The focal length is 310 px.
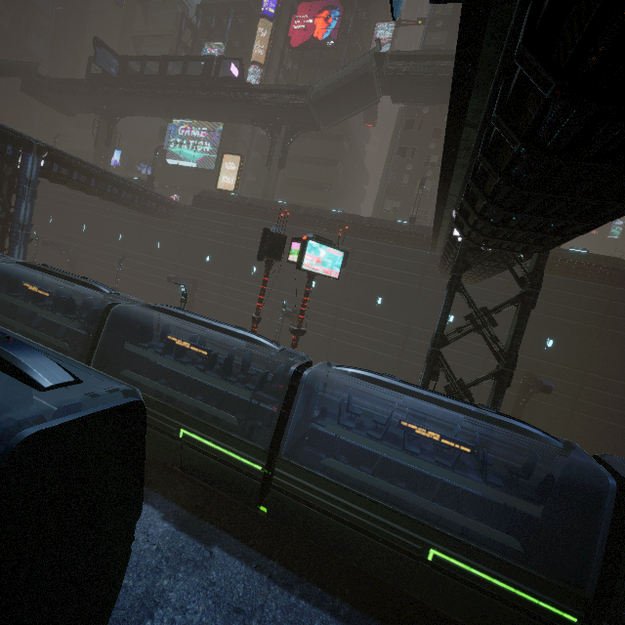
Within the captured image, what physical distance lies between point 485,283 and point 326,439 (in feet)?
60.2

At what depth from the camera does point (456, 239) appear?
13492 mm

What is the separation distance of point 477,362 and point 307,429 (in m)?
17.5

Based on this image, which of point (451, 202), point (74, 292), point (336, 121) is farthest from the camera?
point (74, 292)

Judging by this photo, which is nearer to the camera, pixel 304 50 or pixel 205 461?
pixel 205 461

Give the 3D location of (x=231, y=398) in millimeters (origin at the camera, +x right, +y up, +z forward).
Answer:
(-3372, -3617, 13078)

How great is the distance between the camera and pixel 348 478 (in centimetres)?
1052

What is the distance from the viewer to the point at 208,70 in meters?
31.9

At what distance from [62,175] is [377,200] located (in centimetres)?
3193

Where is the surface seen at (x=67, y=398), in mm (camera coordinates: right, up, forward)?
(-10005, -3535, 12781)

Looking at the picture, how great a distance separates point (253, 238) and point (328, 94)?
14733 mm

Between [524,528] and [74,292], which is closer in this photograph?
[524,528]

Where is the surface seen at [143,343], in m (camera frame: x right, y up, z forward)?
(-6.63, -1.20, 12.23)

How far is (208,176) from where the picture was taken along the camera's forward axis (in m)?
44.1

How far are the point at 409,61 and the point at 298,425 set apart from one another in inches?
1185

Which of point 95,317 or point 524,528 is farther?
point 95,317

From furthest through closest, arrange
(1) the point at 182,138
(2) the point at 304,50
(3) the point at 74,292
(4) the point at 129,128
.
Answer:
(4) the point at 129,128 > (1) the point at 182,138 > (2) the point at 304,50 > (3) the point at 74,292

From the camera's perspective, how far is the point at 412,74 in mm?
26141

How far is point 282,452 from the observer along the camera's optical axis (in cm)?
945

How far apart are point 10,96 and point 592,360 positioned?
323 feet

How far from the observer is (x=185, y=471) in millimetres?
11008

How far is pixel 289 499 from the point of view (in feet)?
31.0

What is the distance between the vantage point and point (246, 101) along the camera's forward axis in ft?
102
